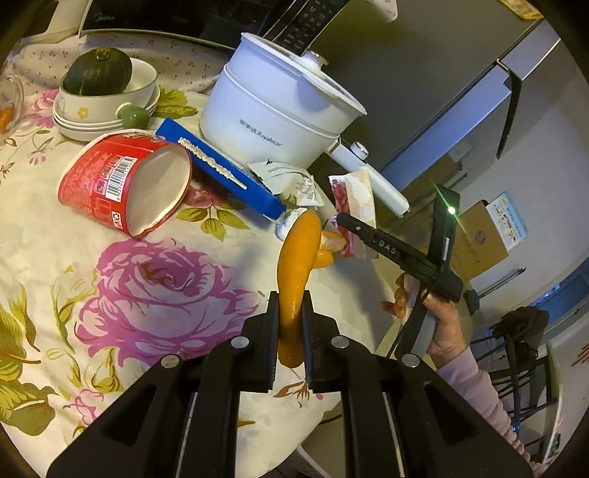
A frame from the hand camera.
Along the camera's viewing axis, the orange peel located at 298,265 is 121 millimeters out.
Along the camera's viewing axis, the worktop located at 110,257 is 157 millimeters out.
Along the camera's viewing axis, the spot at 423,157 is 385 millimeters out.
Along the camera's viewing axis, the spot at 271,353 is 74 millimeters out.
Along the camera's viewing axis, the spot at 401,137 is 411 millimeters out.
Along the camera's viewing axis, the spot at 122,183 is 125 millimeters out.
